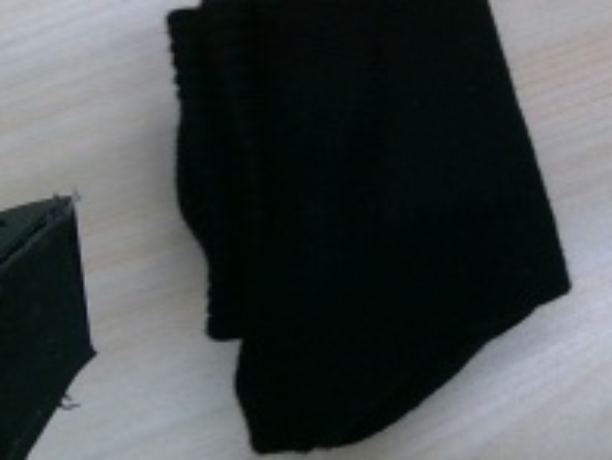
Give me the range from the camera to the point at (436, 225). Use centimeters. 14.6 centimeters
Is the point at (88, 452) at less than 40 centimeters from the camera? Yes
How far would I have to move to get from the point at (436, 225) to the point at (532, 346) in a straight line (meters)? 0.048 meters
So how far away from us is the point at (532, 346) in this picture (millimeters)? 169 millimeters
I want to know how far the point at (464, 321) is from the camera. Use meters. 0.149 meters
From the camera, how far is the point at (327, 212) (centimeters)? 14.4 centimeters
